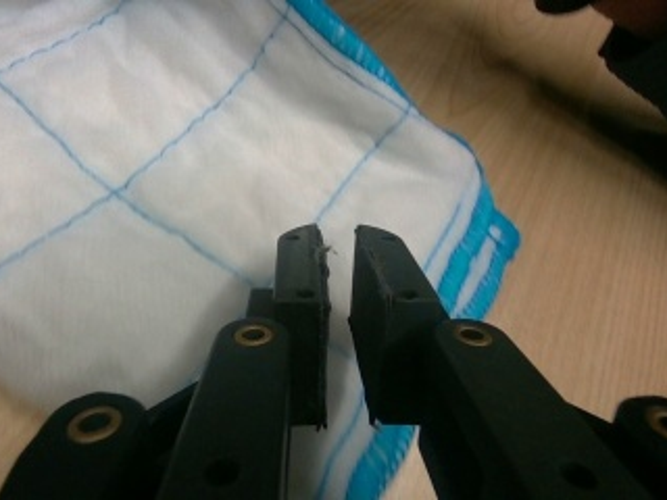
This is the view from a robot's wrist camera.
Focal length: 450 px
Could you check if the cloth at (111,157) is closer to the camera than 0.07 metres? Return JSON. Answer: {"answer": false}
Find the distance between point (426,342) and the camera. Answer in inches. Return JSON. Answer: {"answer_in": 2.9}
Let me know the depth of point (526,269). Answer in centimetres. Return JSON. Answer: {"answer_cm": 15.4}
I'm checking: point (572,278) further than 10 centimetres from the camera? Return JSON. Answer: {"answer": true}
